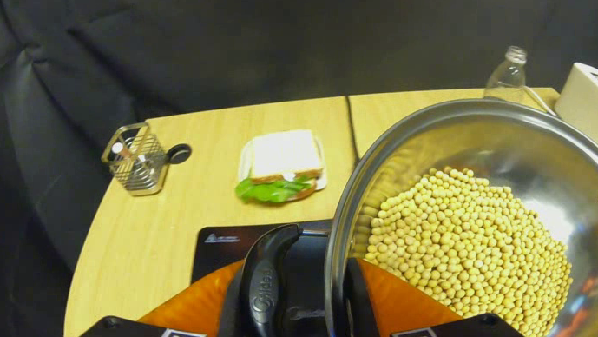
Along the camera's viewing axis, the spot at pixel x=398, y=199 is 209 mm out.
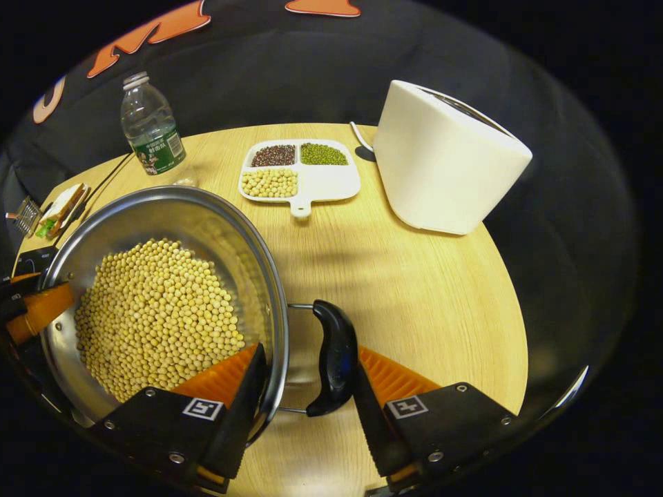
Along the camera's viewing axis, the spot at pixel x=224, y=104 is 417 mm out.
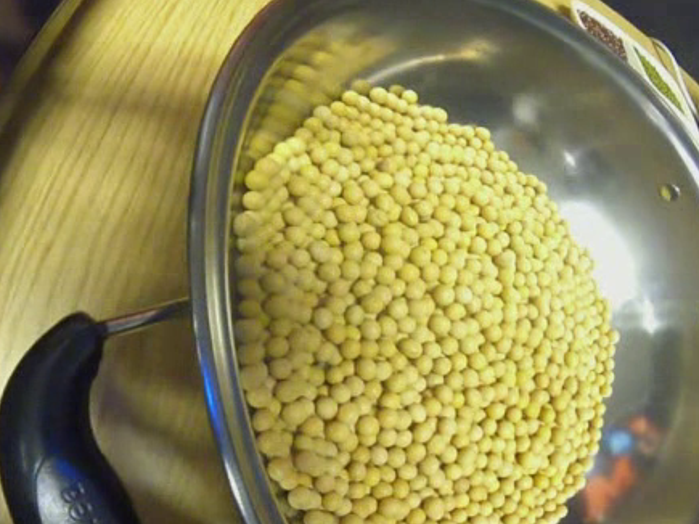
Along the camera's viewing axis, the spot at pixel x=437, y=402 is 162 mm out.
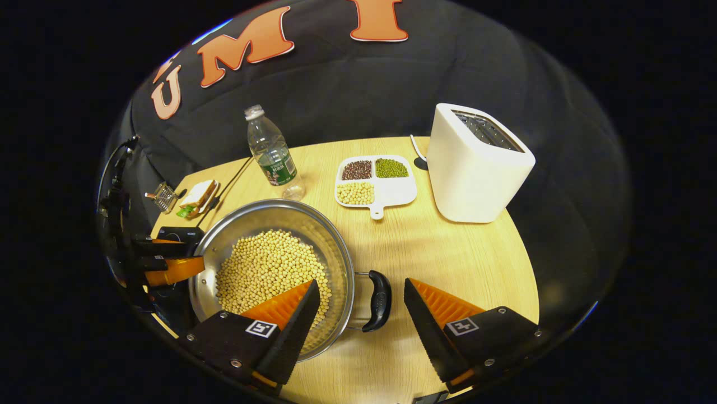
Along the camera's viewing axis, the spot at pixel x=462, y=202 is 259 mm out.
